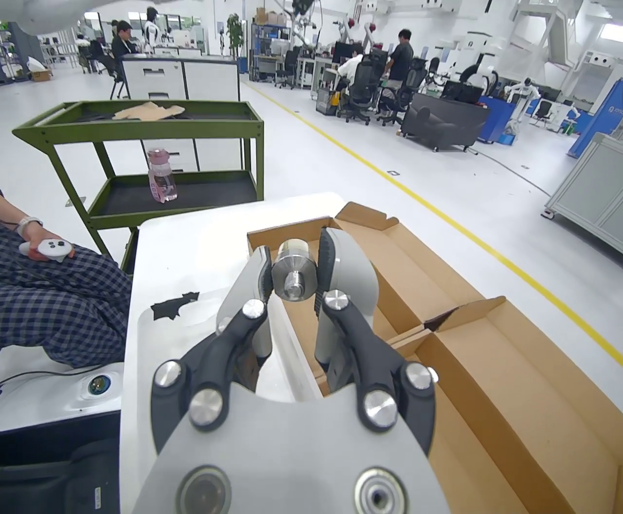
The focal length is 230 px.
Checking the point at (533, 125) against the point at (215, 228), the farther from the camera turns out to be the point at (533, 125).
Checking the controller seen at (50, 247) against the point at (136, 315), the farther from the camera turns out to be the controller seen at (50, 247).
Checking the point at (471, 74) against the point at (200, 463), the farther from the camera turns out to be the point at (471, 74).
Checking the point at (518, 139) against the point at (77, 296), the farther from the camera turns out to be the point at (518, 139).
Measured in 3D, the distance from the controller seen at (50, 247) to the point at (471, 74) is 3918 millimetres.
